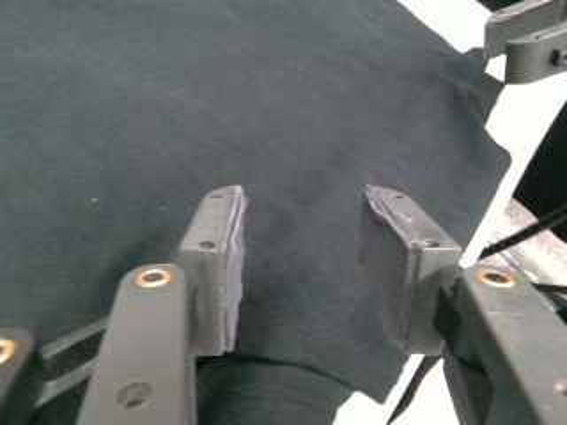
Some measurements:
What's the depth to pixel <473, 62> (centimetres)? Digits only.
30.1

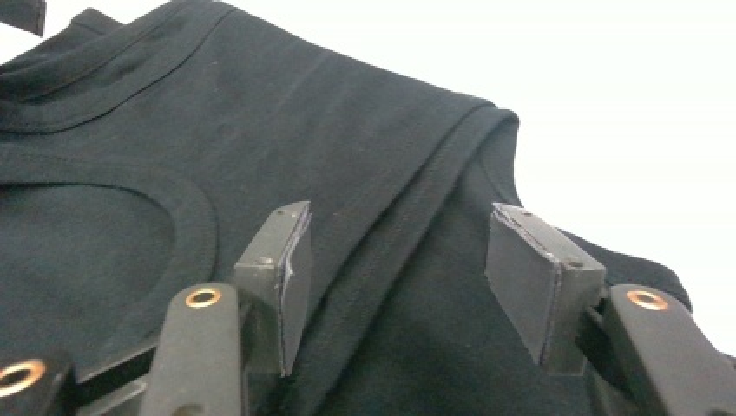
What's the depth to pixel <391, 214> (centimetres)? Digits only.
15.6

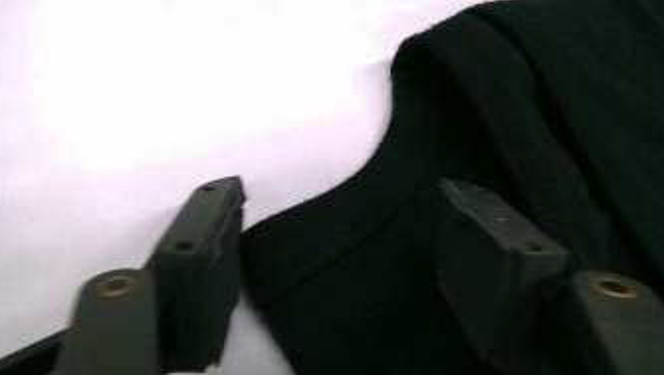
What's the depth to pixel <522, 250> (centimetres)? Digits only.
7.4

